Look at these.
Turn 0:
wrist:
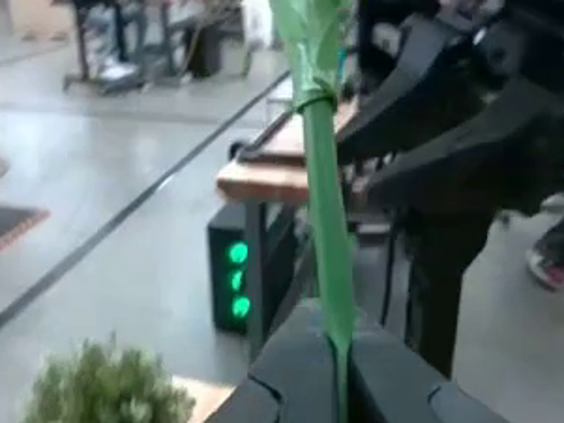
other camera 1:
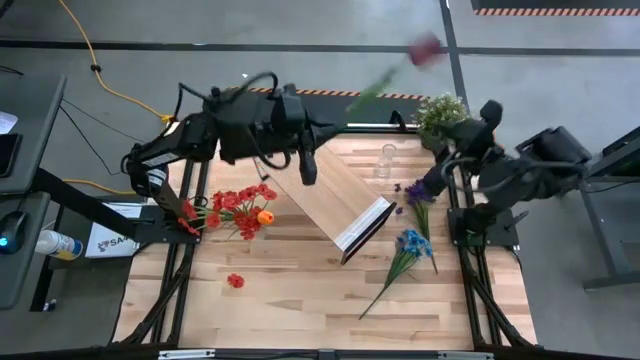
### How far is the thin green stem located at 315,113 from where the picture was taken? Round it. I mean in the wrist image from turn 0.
0.1 m

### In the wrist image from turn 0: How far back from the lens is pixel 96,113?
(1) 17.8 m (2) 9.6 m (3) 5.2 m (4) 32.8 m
3

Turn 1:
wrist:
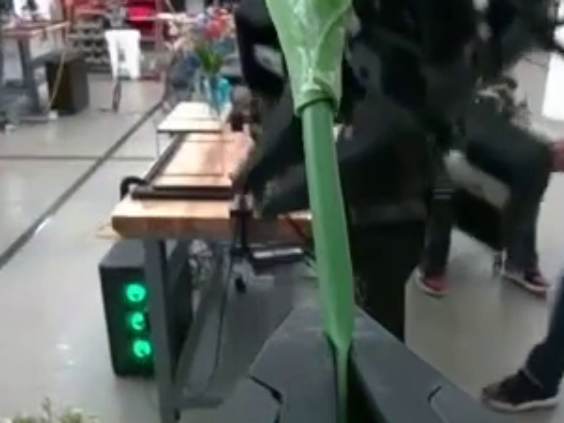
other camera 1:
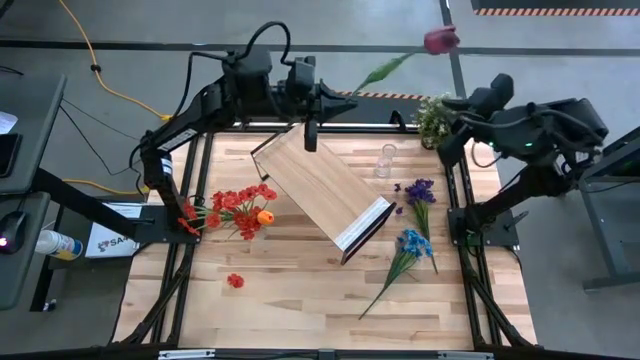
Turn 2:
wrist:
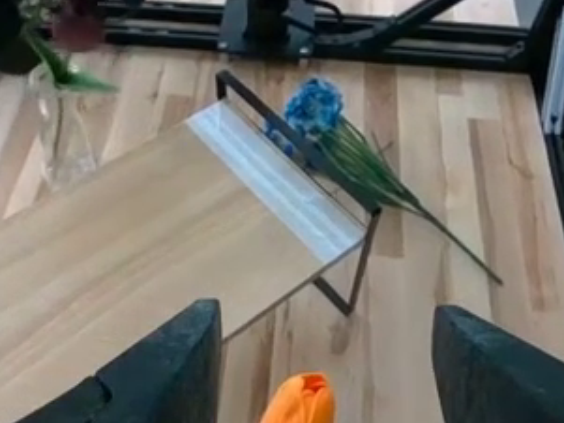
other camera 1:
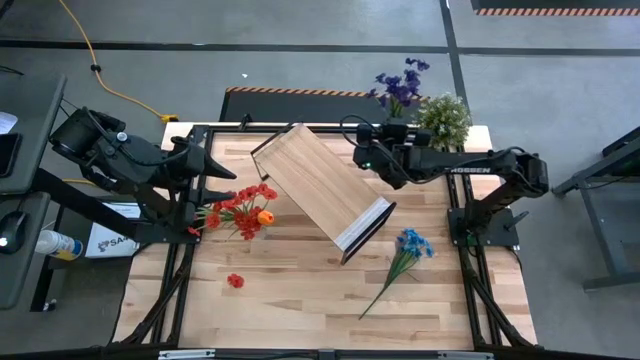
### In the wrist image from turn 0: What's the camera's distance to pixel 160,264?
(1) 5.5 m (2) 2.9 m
2

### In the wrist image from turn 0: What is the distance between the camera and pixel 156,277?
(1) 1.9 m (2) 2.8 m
2

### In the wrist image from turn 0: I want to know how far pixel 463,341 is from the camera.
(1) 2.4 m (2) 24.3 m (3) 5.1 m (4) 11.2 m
1

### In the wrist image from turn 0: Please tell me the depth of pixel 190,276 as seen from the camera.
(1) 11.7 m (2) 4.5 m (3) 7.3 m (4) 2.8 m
4

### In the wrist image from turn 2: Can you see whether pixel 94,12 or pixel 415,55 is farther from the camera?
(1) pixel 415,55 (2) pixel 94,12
1

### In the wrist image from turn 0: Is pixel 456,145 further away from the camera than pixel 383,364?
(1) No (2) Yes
2

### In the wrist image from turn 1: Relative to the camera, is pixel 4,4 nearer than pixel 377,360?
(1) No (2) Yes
1

